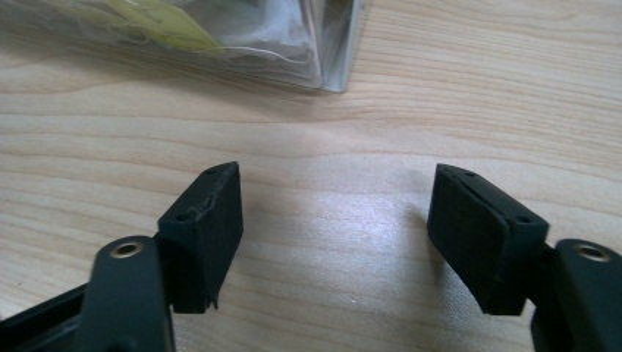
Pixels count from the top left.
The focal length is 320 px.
pixel column 40, row 159 depth value (inches) ... 4.6
distance from camera to pixel column 498, row 216 (inches) ... 2.5
lens-to-pixel column 368, row 185 distance (inches) ... 4.5
depth to pixel column 430, row 294 (inches) ... 3.8
depth reading for pixel column 99, row 131 (inches) ... 4.9
pixel column 324, row 175 z-depth (inches) ... 4.5
